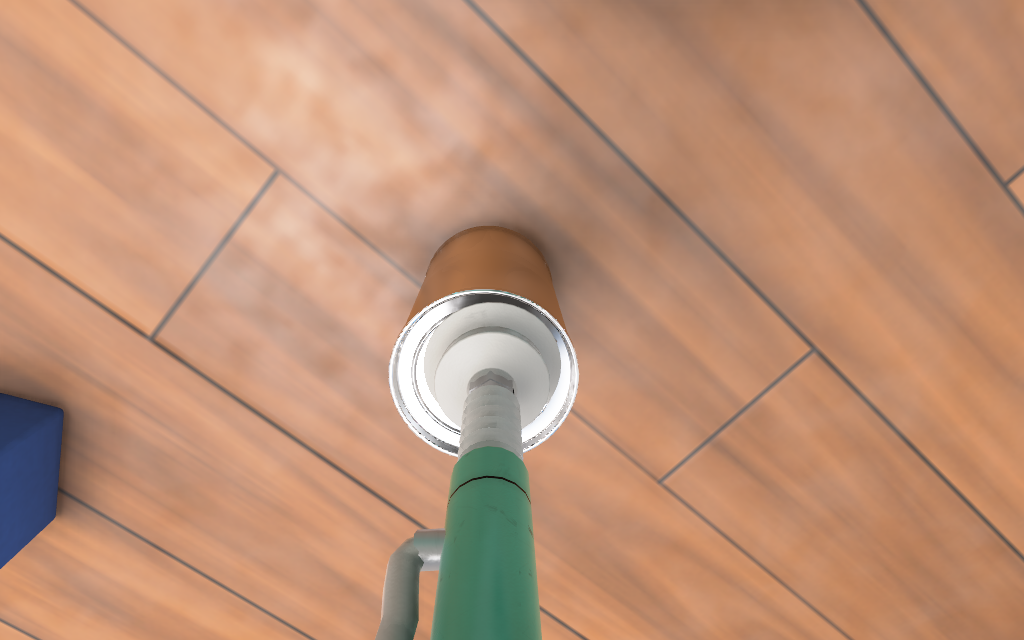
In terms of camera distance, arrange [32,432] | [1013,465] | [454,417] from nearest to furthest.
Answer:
[454,417] < [32,432] < [1013,465]

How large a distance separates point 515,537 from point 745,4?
26.5 centimetres

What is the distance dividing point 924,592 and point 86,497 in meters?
0.539

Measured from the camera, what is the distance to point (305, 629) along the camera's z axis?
1.274ft

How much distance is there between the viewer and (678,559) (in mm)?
375

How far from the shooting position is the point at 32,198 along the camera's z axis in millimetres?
287

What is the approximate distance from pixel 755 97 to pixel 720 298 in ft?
0.333

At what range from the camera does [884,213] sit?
29.9 centimetres

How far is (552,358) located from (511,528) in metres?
0.086

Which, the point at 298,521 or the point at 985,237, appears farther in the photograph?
the point at 298,521

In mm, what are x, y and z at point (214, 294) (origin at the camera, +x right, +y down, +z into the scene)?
(-157, -13, 306)

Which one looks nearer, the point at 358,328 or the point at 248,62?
the point at 248,62

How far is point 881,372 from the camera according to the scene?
1.087ft

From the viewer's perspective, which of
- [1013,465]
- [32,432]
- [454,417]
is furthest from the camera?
[1013,465]

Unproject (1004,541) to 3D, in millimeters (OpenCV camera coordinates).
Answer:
(319, 143, 376)

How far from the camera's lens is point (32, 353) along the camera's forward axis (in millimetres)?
316

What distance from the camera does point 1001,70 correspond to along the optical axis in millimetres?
277

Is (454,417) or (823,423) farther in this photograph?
(823,423)

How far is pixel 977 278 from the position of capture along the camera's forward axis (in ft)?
1.026

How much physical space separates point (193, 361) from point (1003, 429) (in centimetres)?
47.1

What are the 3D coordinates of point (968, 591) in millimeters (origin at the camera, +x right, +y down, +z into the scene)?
(307, 182, 390)

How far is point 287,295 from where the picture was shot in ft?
1.009

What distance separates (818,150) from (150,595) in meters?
0.475
